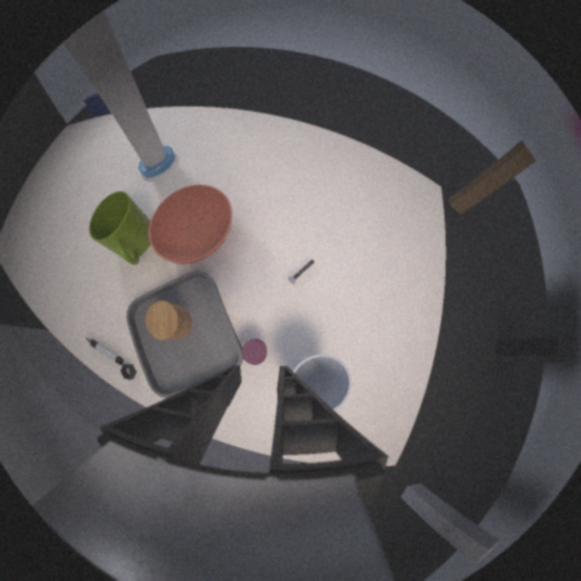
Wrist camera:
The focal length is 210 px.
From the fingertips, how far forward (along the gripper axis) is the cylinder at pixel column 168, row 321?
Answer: roughly 94 millimeters
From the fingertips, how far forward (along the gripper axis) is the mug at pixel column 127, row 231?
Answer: roughly 96 millimeters
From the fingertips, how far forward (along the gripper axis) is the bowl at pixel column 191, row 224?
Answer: roughly 179 millimeters
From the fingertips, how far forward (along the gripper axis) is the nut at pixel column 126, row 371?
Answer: roughly 118 millimeters
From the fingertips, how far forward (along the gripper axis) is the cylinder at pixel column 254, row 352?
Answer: roughly 116 millimeters
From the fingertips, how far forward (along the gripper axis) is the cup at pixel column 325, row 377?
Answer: roughly 142 millimeters
